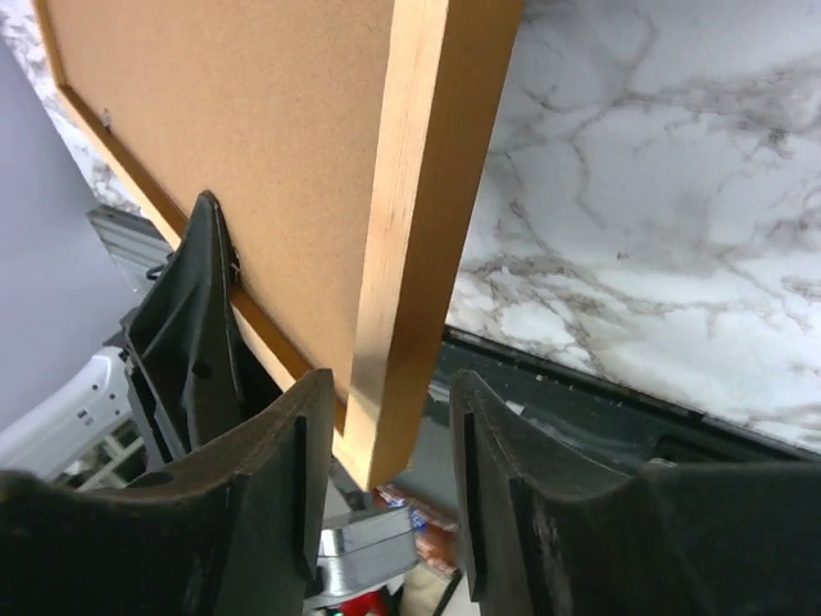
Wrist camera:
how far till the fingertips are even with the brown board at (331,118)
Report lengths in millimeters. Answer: Approximately 56 mm
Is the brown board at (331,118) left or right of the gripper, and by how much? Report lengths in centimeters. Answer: 1.7 cm left
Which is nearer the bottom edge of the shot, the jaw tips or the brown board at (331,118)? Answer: The jaw tips
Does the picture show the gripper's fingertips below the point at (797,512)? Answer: No
